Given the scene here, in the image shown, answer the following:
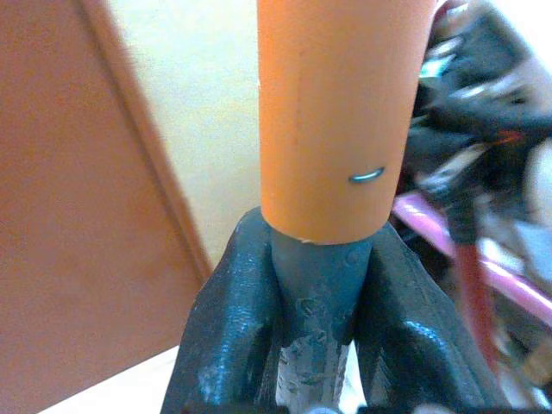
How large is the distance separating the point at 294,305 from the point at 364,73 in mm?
45

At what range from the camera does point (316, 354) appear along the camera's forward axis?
0.259ft

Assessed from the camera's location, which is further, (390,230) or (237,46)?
(237,46)

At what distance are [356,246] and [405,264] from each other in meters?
0.013

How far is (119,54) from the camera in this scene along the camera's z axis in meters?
0.585

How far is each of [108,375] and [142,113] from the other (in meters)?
0.756

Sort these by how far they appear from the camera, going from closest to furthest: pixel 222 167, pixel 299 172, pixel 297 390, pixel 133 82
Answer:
pixel 299 172
pixel 297 390
pixel 133 82
pixel 222 167

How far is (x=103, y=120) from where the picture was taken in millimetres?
634

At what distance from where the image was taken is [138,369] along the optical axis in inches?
35.53

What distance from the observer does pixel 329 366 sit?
8.4 centimetres

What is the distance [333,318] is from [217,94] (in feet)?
2.226

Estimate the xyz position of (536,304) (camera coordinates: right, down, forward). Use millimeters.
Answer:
(410, 157, 555)

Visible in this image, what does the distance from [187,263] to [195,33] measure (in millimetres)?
533

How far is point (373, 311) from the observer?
0.067 meters

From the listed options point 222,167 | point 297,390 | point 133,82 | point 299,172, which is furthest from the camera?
point 222,167

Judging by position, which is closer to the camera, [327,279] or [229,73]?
[327,279]

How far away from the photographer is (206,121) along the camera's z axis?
71.2 cm

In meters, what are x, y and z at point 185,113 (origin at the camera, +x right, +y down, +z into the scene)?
(-0.182, -0.182, 0.687)

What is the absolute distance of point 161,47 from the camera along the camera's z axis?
0.604 meters

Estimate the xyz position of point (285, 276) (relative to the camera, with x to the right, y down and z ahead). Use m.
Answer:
(0.001, 0.013, 0.067)

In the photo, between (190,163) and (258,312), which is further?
(190,163)

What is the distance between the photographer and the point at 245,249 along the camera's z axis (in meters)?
0.071

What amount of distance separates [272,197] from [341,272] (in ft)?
0.062
